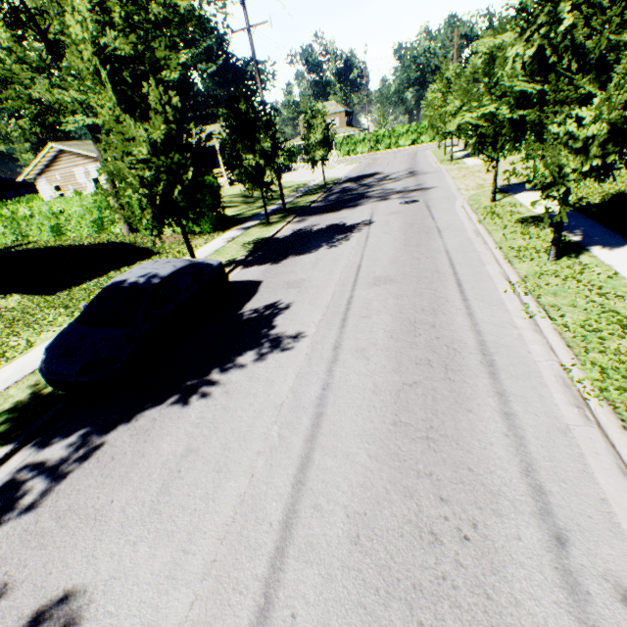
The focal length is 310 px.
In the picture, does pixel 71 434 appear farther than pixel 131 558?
Yes

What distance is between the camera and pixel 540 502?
11.1ft

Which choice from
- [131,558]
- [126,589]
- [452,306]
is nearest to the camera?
[126,589]

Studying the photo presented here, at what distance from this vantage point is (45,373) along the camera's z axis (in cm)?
605

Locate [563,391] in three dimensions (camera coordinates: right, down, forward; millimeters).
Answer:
(3671, 1142, 4598)

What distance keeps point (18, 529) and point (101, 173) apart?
8105 millimetres

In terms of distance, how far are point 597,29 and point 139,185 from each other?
10653 millimetres

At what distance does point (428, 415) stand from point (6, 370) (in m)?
9.74

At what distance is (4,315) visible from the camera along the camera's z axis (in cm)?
1103

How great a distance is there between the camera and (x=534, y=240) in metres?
9.37

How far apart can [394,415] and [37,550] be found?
4843 mm

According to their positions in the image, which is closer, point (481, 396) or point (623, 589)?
point (623, 589)

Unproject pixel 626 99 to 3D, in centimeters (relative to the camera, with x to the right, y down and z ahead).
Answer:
(533, -364, 534)

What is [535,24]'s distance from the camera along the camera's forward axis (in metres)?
5.74

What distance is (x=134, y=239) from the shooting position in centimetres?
1755

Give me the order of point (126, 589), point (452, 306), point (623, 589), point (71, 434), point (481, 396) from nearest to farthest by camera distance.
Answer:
1. point (623, 589)
2. point (126, 589)
3. point (481, 396)
4. point (71, 434)
5. point (452, 306)

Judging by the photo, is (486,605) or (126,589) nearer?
(486,605)

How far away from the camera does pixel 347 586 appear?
3018 mm

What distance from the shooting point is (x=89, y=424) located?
565cm

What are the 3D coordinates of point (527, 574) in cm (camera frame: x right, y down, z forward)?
(197, 240, 288)

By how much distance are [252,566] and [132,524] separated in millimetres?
1714

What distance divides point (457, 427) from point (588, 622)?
2035 mm

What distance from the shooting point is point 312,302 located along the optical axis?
844 centimetres
